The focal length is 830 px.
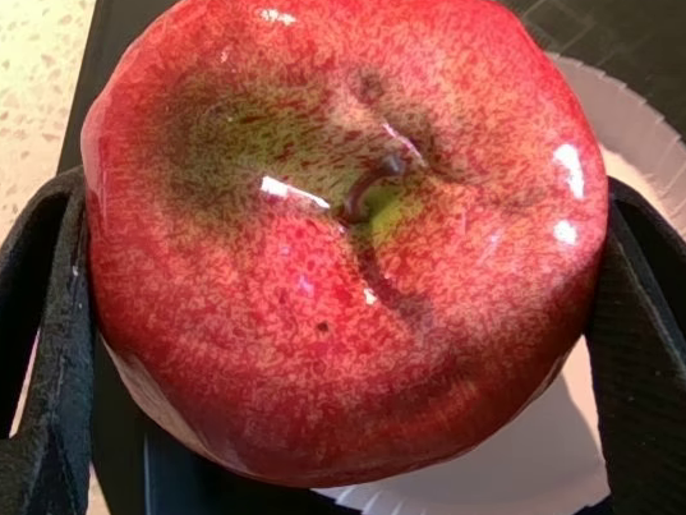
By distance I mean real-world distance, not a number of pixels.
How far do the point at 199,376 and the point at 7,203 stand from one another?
13.1 cm

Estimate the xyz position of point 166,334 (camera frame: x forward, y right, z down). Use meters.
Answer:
(0.100, -0.022, 0.009)

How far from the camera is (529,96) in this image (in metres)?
0.105

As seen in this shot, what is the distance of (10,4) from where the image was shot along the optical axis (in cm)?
22.6

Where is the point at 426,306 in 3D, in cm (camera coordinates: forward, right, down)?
(9.8, 0.9, 0.6)

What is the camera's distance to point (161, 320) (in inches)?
3.93

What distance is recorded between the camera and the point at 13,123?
21.4 centimetres

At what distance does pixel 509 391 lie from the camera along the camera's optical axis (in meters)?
0.104

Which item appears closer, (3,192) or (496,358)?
(496,358)

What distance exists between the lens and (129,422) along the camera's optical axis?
158mm

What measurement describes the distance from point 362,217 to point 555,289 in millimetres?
26

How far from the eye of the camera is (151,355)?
102 mm

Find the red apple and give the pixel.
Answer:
[343, 217]

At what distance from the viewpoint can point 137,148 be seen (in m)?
0.102

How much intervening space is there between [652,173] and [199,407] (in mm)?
110

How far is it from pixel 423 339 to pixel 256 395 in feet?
0.068

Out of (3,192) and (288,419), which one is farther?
(3,192)
